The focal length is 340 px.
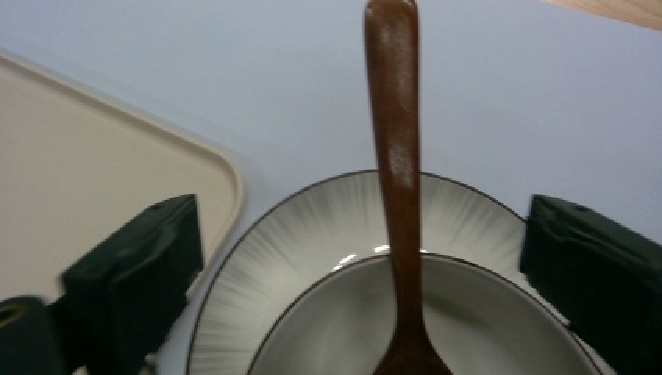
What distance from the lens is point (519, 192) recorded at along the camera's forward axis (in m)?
0.205

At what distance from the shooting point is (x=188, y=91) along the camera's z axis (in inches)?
9.66

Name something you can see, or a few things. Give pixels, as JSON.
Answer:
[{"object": "spoon", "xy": [398, 157]}]

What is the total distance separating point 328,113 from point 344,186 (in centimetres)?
7.4

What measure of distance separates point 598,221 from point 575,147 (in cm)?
17.6

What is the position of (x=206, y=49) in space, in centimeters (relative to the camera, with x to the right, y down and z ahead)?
(-9.6, -10.7, 26.2)

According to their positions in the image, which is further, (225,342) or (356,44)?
(356,44)

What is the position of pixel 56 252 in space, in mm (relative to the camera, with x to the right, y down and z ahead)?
(-160, 38, 198)

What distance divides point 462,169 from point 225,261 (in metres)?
0.150

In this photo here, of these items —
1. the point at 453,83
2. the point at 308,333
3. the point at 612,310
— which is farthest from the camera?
the point at 453,83

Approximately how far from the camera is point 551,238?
0.077 meters

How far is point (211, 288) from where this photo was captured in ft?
0.516

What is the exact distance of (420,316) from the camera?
11.5 cm

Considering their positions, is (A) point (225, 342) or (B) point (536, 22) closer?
(A) point (225, 342)

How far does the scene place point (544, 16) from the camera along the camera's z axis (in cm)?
26.0

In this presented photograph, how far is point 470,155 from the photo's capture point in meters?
0.216

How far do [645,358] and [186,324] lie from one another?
0.184 metres

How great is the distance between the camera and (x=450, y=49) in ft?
0.825
